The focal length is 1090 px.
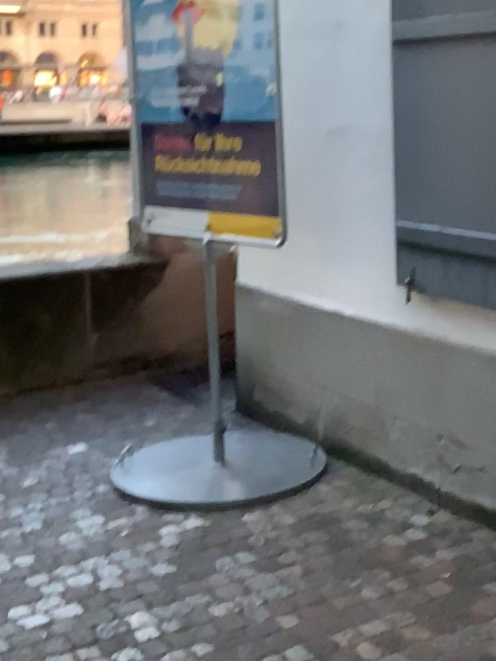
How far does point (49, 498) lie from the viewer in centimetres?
465

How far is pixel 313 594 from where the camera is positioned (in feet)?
11.7

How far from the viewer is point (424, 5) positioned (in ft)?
12.8

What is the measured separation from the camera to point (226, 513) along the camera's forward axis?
4370 millimetres

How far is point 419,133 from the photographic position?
4.04 meters

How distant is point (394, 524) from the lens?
4148mm

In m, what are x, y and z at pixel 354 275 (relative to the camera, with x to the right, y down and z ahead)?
(0.46, -0.24, 4.72)

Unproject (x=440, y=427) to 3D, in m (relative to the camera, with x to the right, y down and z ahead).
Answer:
(0.75, 0.38, 4.27)

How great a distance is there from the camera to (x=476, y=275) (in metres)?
3.92

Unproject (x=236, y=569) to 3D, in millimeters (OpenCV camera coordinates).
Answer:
(-36, 811, 3806)

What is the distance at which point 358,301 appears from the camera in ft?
15.4

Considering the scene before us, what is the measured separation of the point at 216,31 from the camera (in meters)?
4.42
